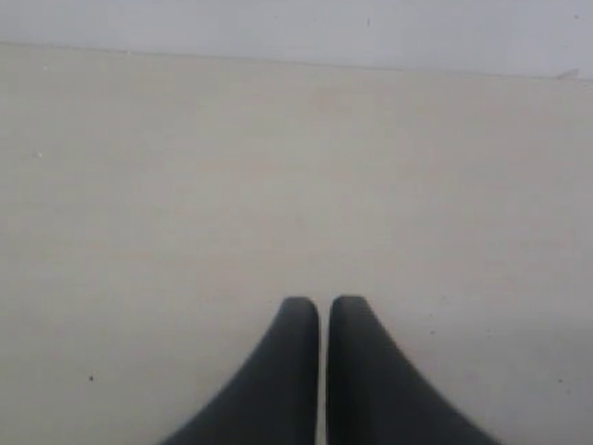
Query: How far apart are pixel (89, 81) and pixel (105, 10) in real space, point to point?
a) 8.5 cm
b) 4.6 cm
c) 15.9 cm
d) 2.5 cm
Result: a) 8.5 cm
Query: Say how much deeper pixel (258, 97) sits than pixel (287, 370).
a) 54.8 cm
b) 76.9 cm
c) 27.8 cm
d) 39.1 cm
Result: a) 54.8 cm
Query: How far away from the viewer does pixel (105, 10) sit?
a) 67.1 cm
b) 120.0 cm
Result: a) 67.1 cm
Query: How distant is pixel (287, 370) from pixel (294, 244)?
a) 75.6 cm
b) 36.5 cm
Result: b) 36.5 cm
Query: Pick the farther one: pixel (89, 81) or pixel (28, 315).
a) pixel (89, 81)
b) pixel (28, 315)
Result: a) pixel (89, 81)
